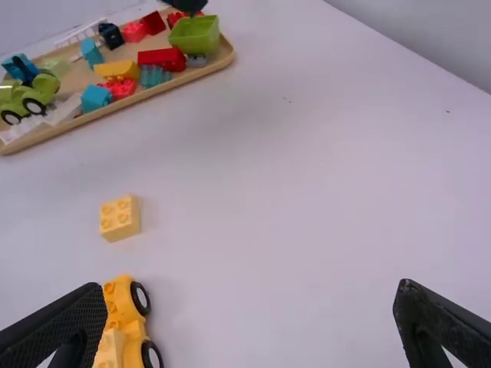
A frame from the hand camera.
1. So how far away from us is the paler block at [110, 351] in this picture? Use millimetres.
189 millimetres.
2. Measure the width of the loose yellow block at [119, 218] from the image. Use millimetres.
37 millimetres.
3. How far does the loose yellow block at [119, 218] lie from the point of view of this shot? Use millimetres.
279 millimetres.
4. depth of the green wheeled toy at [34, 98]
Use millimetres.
412 millimetres.
